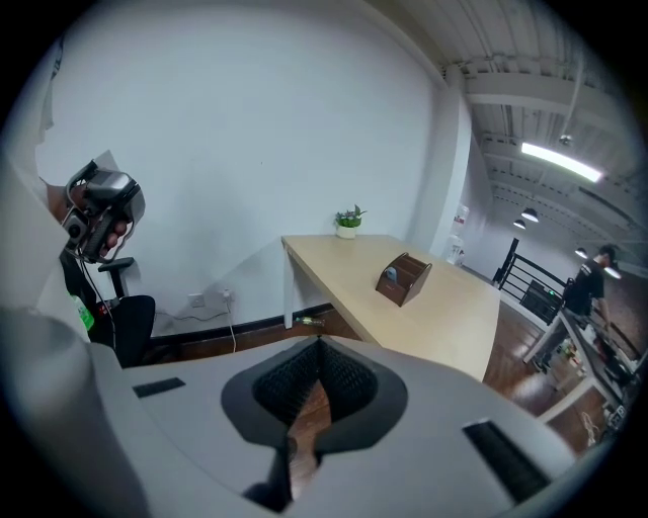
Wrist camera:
Operator: Please tell me the depth of the surface at column 351, row 311 as seen from the camera.
Robot: 15.1 inches.
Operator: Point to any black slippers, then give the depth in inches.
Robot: Not in view.
Operator: 12 inches — is the table seen at column 424, row 304 closer than that to the camera? (yes/no)
Robot: No.
